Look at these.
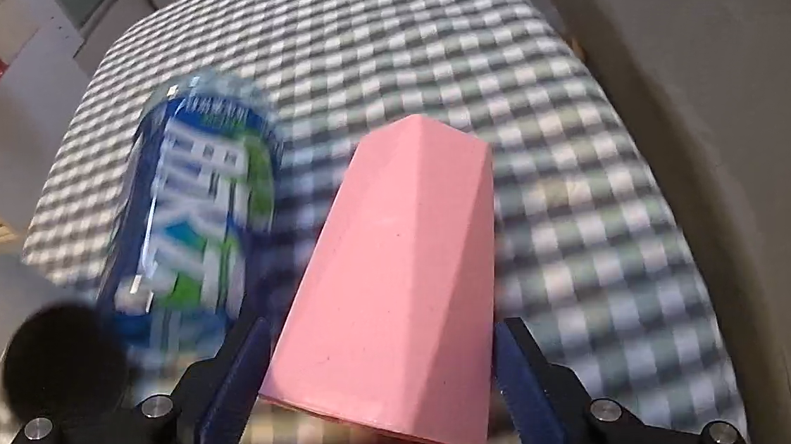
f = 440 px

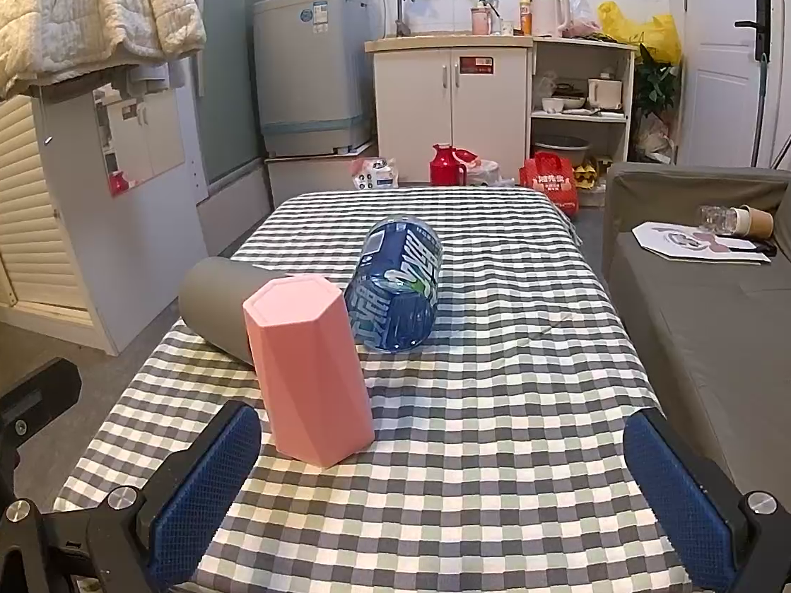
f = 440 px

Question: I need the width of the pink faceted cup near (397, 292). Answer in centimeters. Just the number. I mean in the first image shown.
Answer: 5.2

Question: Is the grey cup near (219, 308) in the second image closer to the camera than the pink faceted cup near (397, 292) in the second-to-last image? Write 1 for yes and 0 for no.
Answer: 0

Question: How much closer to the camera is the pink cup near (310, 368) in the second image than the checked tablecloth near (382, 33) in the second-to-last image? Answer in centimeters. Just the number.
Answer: 5.4

